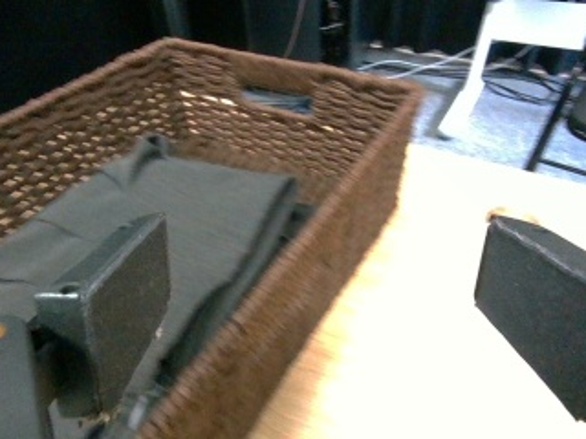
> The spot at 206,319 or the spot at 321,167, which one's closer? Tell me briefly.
I'd say the spot at 206,319.
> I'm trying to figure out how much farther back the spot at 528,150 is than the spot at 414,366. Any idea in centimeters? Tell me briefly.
Estimated 118.5cm.
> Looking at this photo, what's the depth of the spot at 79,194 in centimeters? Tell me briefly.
The spot at 79,194 sits about 32.3cm away.
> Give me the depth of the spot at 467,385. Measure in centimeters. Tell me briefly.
The spot at 467,385 sits about 25.8cm away.
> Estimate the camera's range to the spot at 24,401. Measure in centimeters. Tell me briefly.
About 4.7cm.
